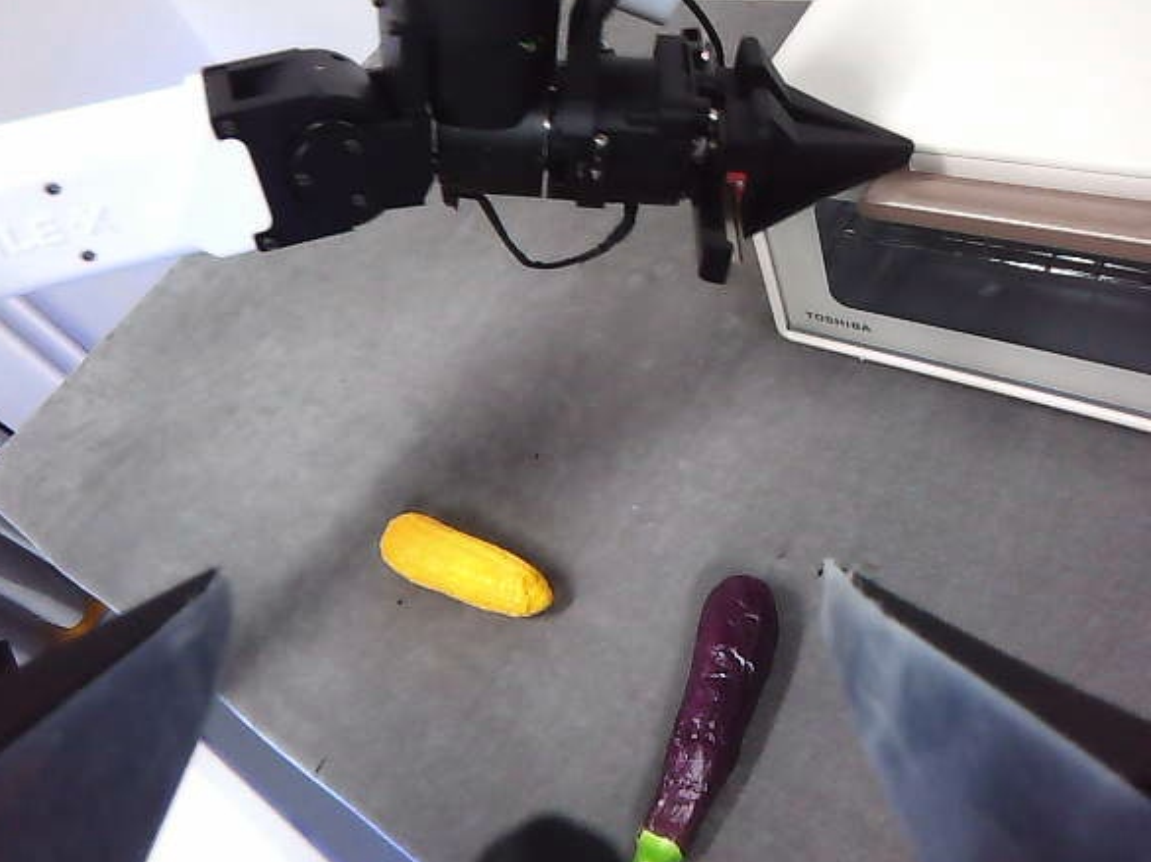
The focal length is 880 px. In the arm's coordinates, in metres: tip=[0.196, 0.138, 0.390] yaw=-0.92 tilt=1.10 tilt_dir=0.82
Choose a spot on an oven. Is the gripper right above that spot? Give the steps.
Oven: at (994, 285)
Where the gripper would land: below the image
Offset right in the image ≈ 0.165 m
Offset up in the image ≈ 0.278 m
Image right, in the arm's axes = (cos(yaw), sin(yaw)) = (cos(-0.92), sin(-0.92)) = (0.606, -0.796)
Image up, in the arm's axes = (-sin(yaw), cos(yaw)) = (0.796, 0.606)
Move = offset right × image right + offset up × image up = 0.165 × (0.606, -0.796) + 0.278 × (0.796, 0.606) = (0.321, 0.037) m
Target = tip + move = (0.196, 0.138) + (0.321, 0.037) = (0.517, 0.175) m
Distance to move = √(0.321² + 0.037²) = 0.323 m
Lined up (within 0.02 m)? 0.323 ≥ 0.02, so no
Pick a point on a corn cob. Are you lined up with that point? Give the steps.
Corn cob: at (464, 566)
Where the gripper would land: below the image
Offset right in the image ≈ -0.155 m
Offset up in the image ≈ 0.224 m
Image right, in the arm's axes = (cos(yaw), sin(yaw)) = (cos(-0.92), sin(-0.92)) = (0.606, -0.796)
Image up, in the arm's axes = (-sin(yaw), cos(yaw)) = (0.796, 0.606)
Move = offset right × image right + offset up × image up = -0.155 × (0.606, -0.796) + 0.224 × (0.796, 0.606) = (0.084, 0.259) m
Target = tip + move = (0.196, 0.138) + (0.084, 0.259) = (0.280, 0.397) m
Distance to move = √(0.084² + 0.259²) = 0.272 m
Lined up (within 0.02 m)? 0.272 ≥ 0.02, so no
